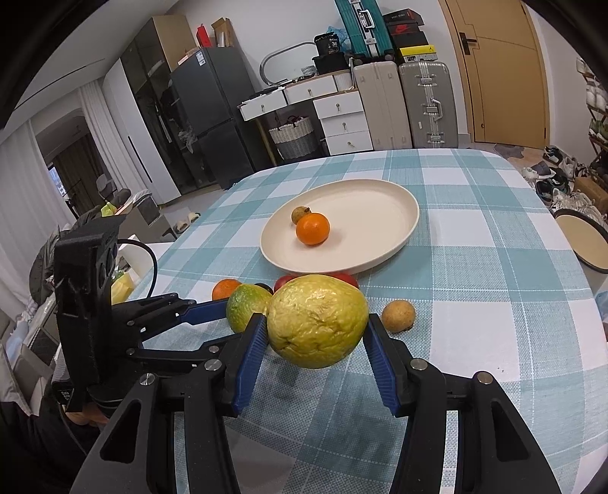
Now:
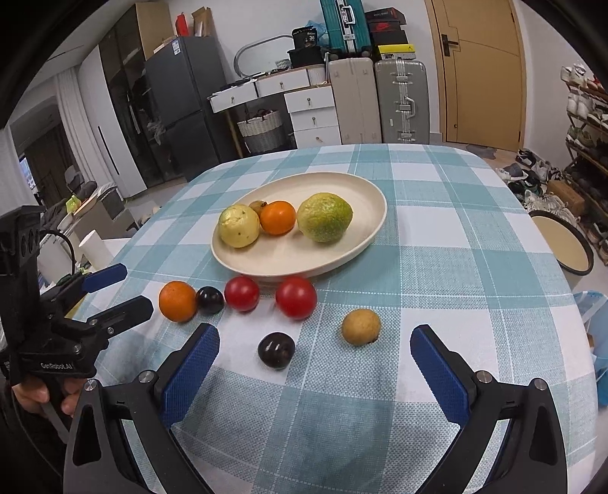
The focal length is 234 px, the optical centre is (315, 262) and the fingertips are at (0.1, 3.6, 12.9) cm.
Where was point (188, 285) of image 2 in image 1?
[240, 283]
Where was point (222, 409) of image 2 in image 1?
[272, 392]
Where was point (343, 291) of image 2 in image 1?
[382, 286]
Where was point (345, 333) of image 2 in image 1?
[384, 321]
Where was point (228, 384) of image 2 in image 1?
[278, 369]
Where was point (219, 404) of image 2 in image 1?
[270, 387]
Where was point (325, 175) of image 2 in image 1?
[361, 182]
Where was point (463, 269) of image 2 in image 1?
[488, 266]
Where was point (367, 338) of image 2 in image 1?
[403, 325]
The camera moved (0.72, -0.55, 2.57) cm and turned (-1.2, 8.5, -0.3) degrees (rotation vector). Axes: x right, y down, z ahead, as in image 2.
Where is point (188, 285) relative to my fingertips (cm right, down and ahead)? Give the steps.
Match in image 1: (240, 283)
Lens distortion: too large to triangulate
Depth ≈ 19.6 cm
Right of the camera ≈ -11.9 cm
Down from the camera ≈ 2.2 cm
From the fingertips = (right, down, depth) - fingertips = (-11.9, 2.2, 19.6) - (0.1, 3.6, 12.9) = (-12.0, -1.4, 6.7) cm
Is that point where the fingertips would close? no
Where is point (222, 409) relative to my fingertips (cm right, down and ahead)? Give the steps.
Match in image 1: (272, 392)
Lens distortion: too large to triangulate
Depth ≈ 13.1 cm
Right of the camera ≈ -6.5 cm
Down from the camera ≈ 10.3 cm
From the fingertips = (right, down, depth) - fingertips = (-6.5, 10.3, 13.1) - (0.1, 3.6, 12.9) = (-6.6, 6.7, 0.2) cm
Is that point where the fingertips would close? no
